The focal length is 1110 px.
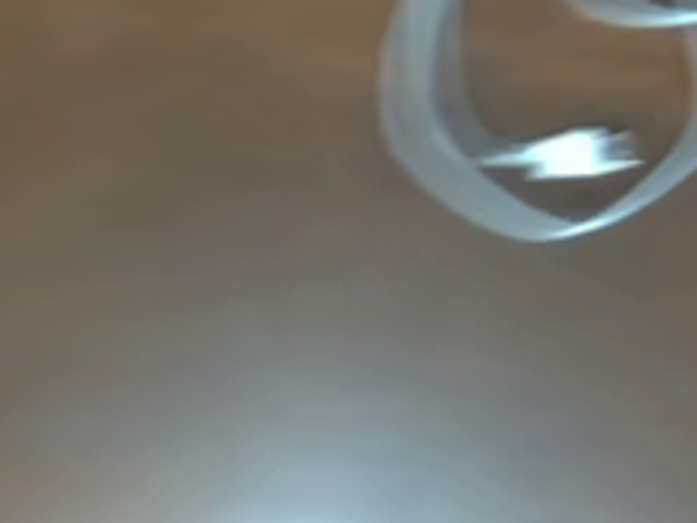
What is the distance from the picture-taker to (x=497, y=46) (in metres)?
0.391

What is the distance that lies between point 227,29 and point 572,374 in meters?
0.176

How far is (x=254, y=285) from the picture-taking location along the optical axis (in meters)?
0.411

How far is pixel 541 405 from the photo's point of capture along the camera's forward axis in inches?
15.39

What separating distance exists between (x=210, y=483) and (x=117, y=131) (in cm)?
13.5

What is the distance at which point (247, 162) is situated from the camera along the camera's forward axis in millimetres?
411

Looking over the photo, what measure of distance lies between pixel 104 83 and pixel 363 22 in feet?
0.327

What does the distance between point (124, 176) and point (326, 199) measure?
0.077 metres

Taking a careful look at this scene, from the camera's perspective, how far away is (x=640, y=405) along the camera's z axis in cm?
38.4

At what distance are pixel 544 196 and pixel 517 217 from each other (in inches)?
0.47

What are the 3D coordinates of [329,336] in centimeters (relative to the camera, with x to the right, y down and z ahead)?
(-0.6, 2.8, 40.6)

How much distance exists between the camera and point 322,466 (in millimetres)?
408

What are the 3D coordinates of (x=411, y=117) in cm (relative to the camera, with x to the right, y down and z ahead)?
(2.3, -5.1, 39.8)

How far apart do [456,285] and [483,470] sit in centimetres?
6.7

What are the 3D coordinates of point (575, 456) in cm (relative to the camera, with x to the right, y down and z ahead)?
(8.2, 7.0, 38.9)

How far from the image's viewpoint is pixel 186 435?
16.46 inches

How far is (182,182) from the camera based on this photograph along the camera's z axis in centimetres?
41.6

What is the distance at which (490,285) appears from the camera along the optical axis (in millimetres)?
394
